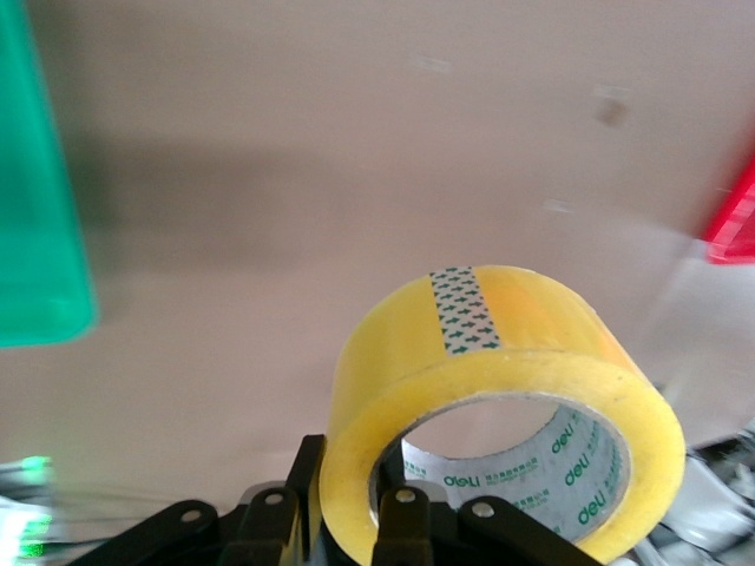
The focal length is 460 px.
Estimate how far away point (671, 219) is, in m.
0.623
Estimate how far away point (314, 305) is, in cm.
51.2
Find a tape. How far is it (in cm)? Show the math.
Location: (467, 335)
Endpoints: (331, 416), (673, 413)
Size in pixels = √((673 − 331)² + (416 − 413)²) = 342 px
True size ≈ 9.3 cm
Depth = focal length × true size ÷ size in pixels = 460 × 9.3 ÷ 342 = 12.5 cm
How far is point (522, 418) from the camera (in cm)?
81.4
